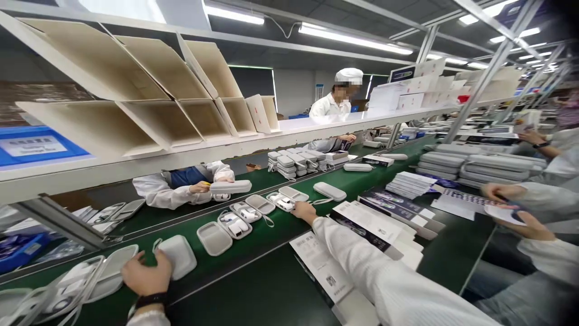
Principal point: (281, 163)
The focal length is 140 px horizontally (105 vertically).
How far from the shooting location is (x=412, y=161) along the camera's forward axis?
105.4 cm

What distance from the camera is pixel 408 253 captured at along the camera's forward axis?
1.265 feet

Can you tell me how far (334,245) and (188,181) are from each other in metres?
0.881

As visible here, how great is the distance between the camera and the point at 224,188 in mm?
602

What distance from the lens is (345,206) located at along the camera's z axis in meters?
0.525

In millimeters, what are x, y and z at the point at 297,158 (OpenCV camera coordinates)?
(108, -43, 951)

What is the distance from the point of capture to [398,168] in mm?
1097

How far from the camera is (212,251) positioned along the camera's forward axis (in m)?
0.485

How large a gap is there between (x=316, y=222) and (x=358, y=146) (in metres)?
1.637

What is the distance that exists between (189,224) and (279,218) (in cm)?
47.8

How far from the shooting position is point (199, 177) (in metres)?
0.893

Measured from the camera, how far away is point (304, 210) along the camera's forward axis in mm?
563

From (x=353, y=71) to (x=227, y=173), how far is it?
4.001 ft

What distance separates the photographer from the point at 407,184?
2.245 feet

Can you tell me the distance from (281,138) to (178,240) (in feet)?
1.975

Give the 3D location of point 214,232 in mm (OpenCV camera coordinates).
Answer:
(-266, 368, 563)

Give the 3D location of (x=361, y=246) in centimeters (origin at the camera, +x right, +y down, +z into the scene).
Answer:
(18.1, 24.8, 31.5)

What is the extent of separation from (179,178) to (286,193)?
2.109 ft
